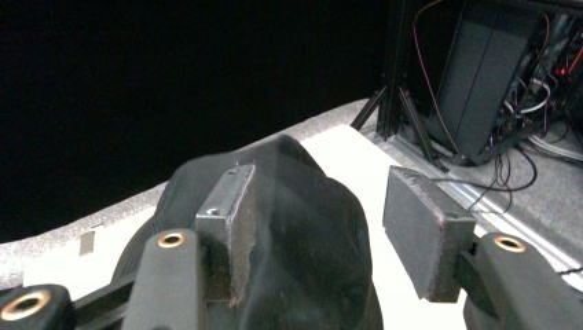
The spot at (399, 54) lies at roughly 51 in from the camera.
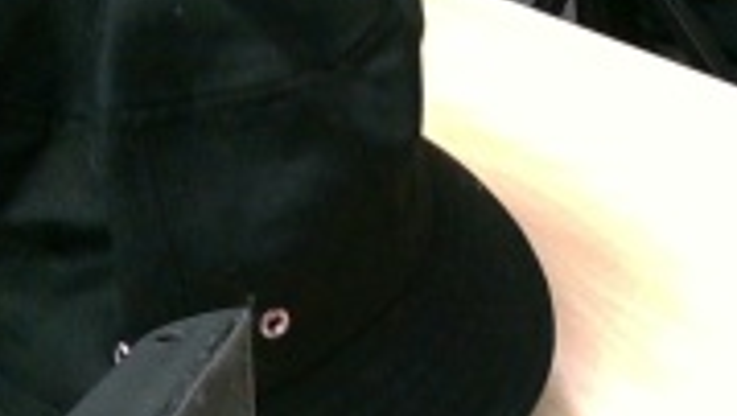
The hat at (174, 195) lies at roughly 9 in from the camera.
